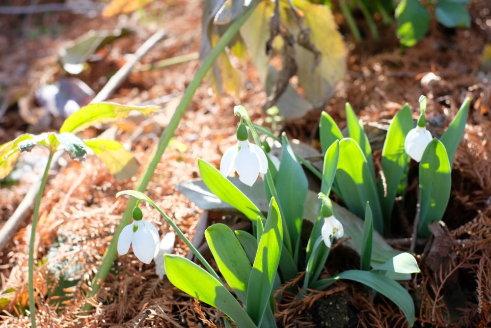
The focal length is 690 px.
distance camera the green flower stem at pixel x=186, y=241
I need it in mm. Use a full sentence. Seen from the camera, the green flower stem at pixel x=186, y=241 lies at a depth of 457 mm.
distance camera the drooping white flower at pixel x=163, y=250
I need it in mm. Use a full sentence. Seen from the camera, the drooping white flower at pixel x=163, y=250 lies at a depth of 566 mm.
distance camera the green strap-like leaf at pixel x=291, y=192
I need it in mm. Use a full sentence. Seen from the camera, the green strap-like leaf at pixel x=291, y=192 lies at a depth of 522 mm.
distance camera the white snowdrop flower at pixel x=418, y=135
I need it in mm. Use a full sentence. Seen from the camera, the white snowdrop flower at pixel x=418, y=135 lies at a depth of 488 mm.
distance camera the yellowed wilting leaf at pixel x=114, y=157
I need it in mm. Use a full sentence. Seen from the camera, the yellowed wilting leaf at pixel x=114, y=157 lies at a depth of 600 mm.
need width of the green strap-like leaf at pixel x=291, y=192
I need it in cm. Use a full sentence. The green strap-like leaf at pixel x=291, y=192 is approximately 2.2 cm in width.
